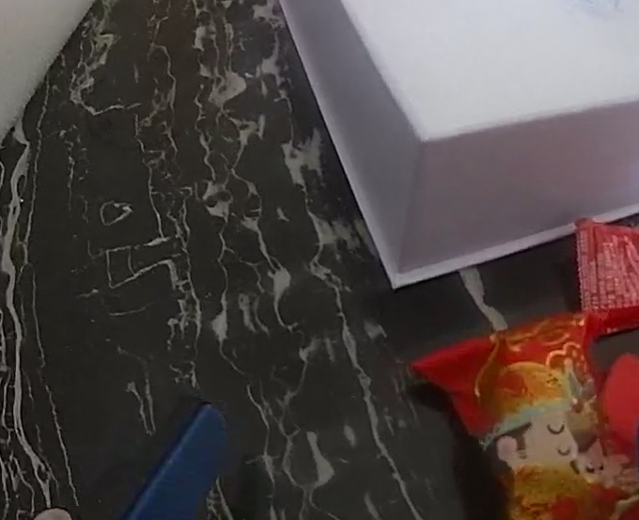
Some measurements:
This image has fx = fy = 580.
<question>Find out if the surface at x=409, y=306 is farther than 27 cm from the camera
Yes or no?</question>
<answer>no</answer>
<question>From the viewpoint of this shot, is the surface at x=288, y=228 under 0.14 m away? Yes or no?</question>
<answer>no</answer>
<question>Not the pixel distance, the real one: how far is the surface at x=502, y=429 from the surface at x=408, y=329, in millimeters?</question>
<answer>50</answer>
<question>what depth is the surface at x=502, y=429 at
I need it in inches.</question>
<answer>4.5</answer>
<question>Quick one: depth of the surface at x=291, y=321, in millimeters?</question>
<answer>163</answer>
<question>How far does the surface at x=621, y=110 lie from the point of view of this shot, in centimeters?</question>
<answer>12.5</answer>
